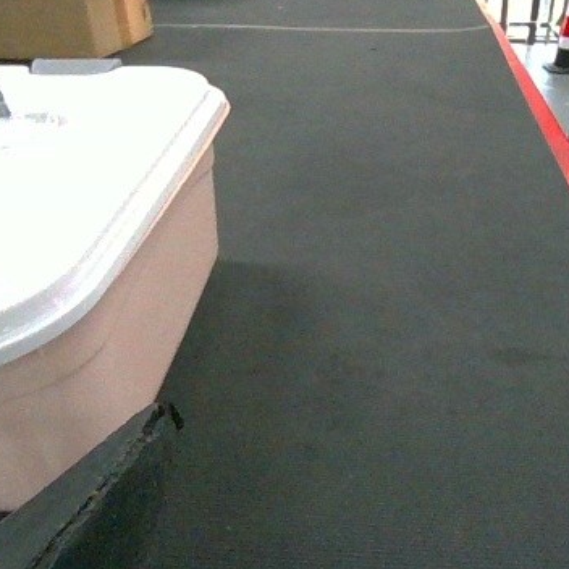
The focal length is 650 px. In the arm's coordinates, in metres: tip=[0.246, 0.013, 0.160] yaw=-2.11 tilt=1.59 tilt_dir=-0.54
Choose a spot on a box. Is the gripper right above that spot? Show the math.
Box: at (59, 341)
Where the gripper would land: below the image
Error right in the image ≈ -0.144 m
Error up in the image ≈ 0.148 m
Image right, in the arm's axes = (cos(yaw), sin(yaw)) = (cos(-2.11), sin(-2.11)) = (-0.513, -0.858)
Image up, in the arm's axes = (-sin(yaw), cos(yaw)) = (0.858, -0.513)
Move = error right × image right + error up × image up = -0.144 × (-0.513, -0.858) + 0.148 × (0.858, -0.513) = (0.201, 0.048) m
Target = tip + move = (0.246, 0.013) + (0.201, 0.048) = (0.447, 0.061) m
Distance to move = √(0.201² + 0.048²) = 0.207 m
Lined up (within 0.02 m)? 0.207 ≥ 0.02, so no
